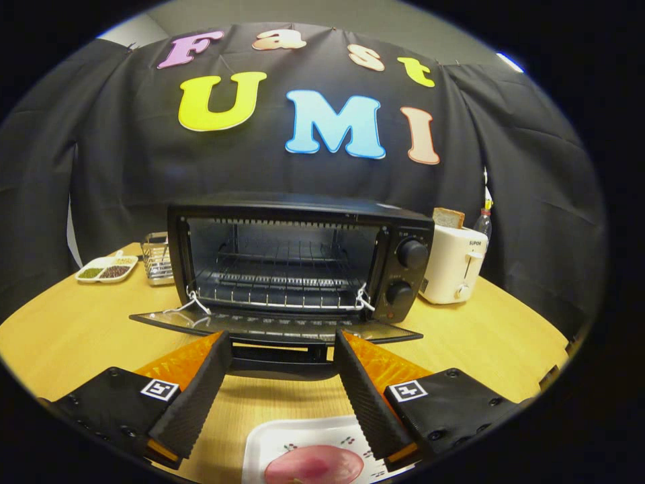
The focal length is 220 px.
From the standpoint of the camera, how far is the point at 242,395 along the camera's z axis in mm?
161

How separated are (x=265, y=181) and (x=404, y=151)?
1.786 feet

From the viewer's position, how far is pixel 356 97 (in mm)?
665

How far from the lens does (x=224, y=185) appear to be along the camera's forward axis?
2.165 ft

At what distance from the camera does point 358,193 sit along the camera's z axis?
75.6 centimetres

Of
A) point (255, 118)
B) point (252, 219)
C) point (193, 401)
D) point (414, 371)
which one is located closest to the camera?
point (193, 401)

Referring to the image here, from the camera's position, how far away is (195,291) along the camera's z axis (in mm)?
243

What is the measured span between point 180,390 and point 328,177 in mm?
745

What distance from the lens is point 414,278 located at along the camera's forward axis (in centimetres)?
28.1

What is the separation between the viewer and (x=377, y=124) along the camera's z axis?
2.322 ft

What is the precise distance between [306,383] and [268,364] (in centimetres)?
9.7

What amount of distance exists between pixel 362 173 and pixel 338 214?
57.7 centimetres

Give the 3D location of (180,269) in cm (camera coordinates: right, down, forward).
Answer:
(-17.1, 3.8, 22.5)

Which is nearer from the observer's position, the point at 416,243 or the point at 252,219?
the point at 252,219

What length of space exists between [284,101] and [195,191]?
0.485 m

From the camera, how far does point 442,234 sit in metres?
0.366

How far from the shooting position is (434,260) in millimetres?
382

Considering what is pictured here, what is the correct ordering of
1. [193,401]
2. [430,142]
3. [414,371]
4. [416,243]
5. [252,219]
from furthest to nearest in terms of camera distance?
[430,142]
[416,243]
[252,219]
[414,371]
[193,401]

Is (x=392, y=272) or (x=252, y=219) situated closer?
(x=252, y=219)

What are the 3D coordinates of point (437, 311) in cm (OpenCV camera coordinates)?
(20.9, 13.6, 33.7)

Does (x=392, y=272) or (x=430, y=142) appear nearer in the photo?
(x=392, y=272)

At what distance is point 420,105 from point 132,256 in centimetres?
124.6

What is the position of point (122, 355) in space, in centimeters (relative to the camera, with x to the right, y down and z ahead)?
(-25.0, 16.9, 15.5)
